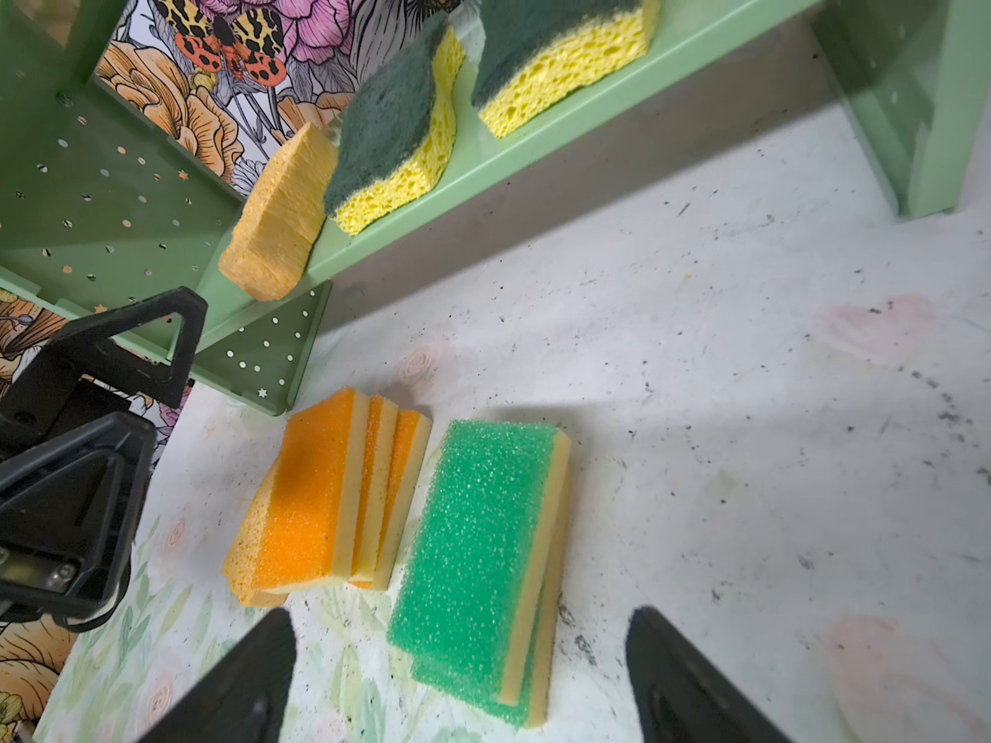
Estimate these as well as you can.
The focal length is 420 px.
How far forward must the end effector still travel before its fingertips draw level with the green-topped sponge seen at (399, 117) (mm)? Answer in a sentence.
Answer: The gripper's remaining advance to be level with the green-topped sponge seen at (399, 117) is 170mm.
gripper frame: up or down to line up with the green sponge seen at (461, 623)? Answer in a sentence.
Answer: For pointing at the green sponge seen at (461, 623), the required vertical shift in the gripper frame is down.
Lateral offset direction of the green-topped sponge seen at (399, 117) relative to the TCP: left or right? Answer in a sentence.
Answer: Relative to the gripper, the green-topped sponge seen at (399, 117) is on the left.
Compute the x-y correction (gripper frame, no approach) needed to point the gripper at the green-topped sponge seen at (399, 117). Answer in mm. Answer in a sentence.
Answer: To line the gripper up with the green-topped sponge seen at (399, 117) in its own frame, it should move 26mm left and 108mm up.
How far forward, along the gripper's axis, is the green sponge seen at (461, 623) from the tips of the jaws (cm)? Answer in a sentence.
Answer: The green sponge seen at (461, 623) lies ahead of the gripper tips, along the gripper axis, by 6.3cm.
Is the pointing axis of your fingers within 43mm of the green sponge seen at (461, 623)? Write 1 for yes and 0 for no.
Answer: 0
